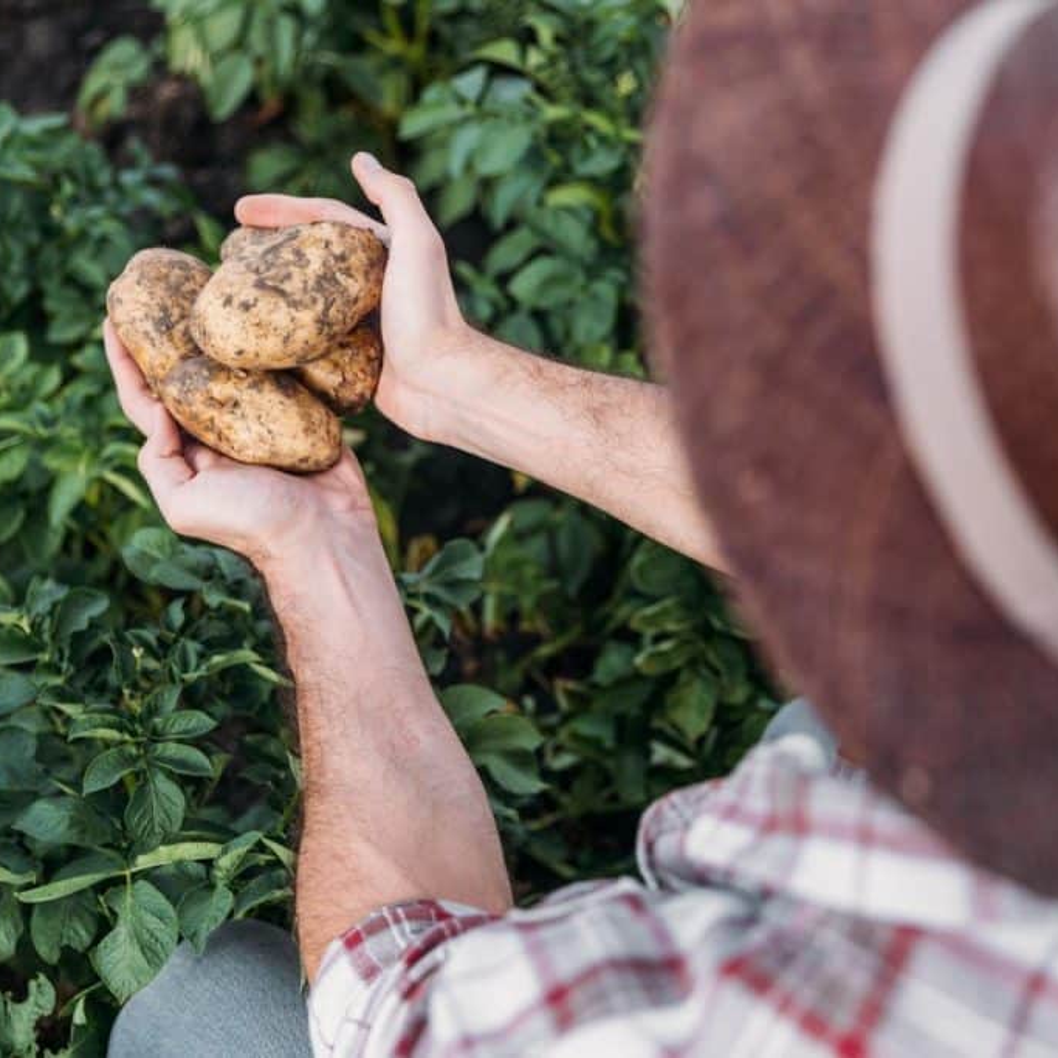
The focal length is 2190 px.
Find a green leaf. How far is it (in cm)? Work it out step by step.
Location: (137, 941)
Endpoints: (115, 996), (157, 888)
Size in pixels = sqrt((157 - 115)**2 + (996 - 888)**2) = 116 px
Physical size ~ 5.2 cm
Depth = focal length * physical size / size in pixels = 2190 * 5.2 / 116 = 98.2 cm
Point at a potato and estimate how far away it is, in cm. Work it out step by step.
Location: (288, 295)
Endpoints: (195, 343), (383, 248)
Size in pixels = sqrt((383 - 195)**2 + (343 - 248)**2) = 211 px
Physical size ~ 10.2 cm
Depth = focal length * physical size / size in pixels = 2190 * 10.2 / 211 = 105.9 cm
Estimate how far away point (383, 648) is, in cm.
101.7
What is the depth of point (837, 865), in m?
0.789
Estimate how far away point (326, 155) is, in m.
1.451
